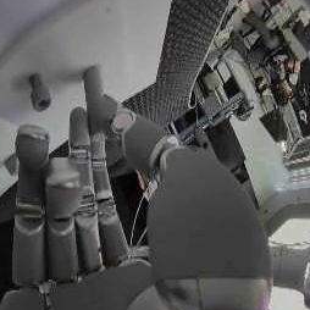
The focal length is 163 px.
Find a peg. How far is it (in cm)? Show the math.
Position in the image: (38, 90)
Edges: (37, 73), (42, 112)
Apparent size = √((42 - 37)² + (112 - 73)²) = 39 px
Physical size ≈ 2.3 cm
Depth = focal length × physical size / apparent size = 163 × 2.3 / 39 = 9.6 cm
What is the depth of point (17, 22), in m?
0.06
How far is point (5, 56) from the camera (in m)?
0.07
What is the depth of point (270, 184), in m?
2.77
